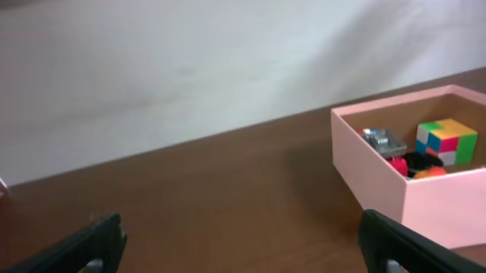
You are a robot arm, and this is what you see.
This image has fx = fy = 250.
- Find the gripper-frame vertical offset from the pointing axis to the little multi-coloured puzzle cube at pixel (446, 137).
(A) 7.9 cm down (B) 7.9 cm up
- (A) 7.9 cm down
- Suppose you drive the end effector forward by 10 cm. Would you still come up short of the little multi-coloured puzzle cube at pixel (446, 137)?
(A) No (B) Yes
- (B) Yes
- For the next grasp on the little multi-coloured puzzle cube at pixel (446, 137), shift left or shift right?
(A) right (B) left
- (A) right
